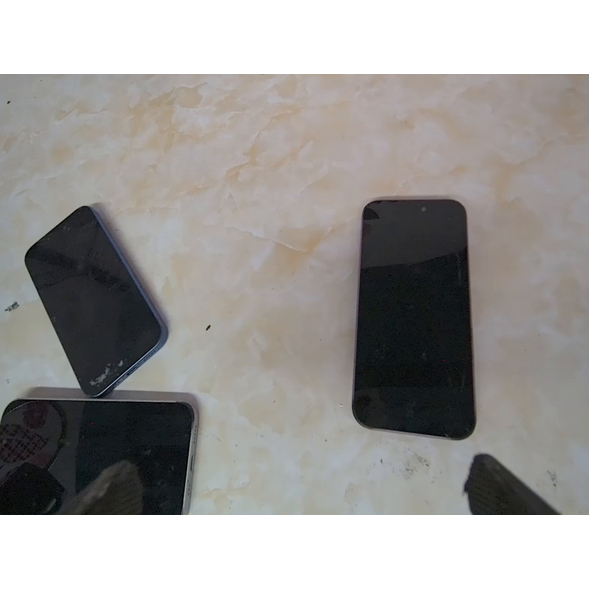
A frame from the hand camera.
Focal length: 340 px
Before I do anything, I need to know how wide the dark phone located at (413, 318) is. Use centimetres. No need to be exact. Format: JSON {"value_cm": 7}
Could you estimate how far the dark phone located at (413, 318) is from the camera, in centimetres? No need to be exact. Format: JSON {"value_cm": 22}
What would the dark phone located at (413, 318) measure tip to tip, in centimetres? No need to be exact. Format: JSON {"value_cm": 15}
